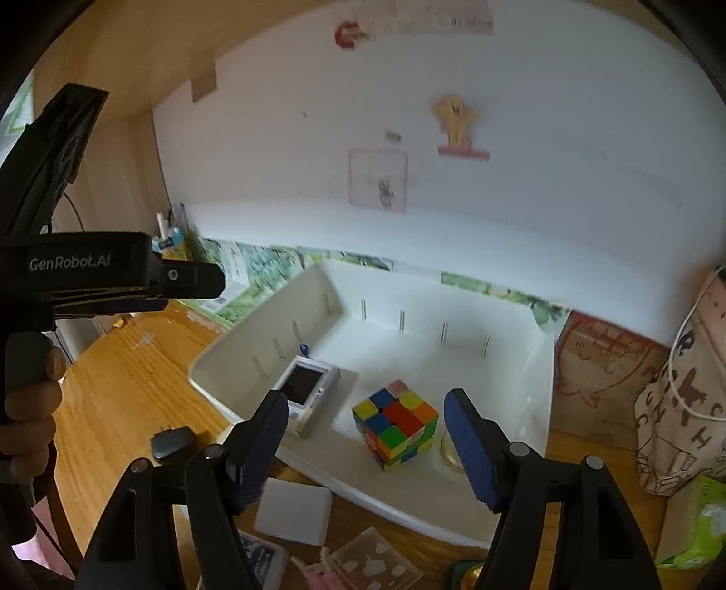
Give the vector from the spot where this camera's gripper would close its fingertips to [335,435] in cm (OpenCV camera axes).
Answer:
(-3.5, 8.2, 14.5)

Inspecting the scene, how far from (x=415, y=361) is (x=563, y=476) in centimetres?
28.8

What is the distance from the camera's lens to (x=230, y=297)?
0.497m

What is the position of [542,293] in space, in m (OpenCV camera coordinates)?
(0.189, -0.030, 0.261)

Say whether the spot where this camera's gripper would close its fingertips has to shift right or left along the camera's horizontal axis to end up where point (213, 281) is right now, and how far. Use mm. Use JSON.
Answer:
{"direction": "left", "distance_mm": 82}

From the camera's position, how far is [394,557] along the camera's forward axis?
6.78 inches

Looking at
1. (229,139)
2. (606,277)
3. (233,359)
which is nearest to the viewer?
(606,277)

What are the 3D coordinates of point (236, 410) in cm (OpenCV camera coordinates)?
(-15.6, 10.5, 29.4)

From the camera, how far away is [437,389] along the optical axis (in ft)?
1.022

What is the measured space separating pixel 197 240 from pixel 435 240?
1.745ft

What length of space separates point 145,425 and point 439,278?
0.436 metres

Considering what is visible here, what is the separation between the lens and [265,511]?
18.4 centimetres

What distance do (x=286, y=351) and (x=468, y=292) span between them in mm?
245

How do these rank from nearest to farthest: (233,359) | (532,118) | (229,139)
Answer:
1. (532,118)
2. (233,359)
3. (229,139)

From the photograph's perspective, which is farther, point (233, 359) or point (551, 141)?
point (233, 359)

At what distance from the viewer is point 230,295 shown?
1.650 feet

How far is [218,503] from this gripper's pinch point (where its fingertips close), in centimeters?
8.7

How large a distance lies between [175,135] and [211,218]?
216 mm

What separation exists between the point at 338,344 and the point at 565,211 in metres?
0.318

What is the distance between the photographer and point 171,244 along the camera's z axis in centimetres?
47.5

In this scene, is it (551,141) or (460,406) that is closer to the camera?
(460,406)

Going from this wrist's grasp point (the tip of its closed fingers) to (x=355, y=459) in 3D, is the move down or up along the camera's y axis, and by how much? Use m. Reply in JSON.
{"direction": "down", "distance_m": 0.099}

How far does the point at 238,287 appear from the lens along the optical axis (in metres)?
0.522

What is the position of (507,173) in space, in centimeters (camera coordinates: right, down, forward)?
(13.1, -13.8, 21.2)

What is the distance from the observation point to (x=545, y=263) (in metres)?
0.242

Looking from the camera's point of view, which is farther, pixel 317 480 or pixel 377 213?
pixel 377 213

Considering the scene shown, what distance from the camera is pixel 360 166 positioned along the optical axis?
11.05 inches
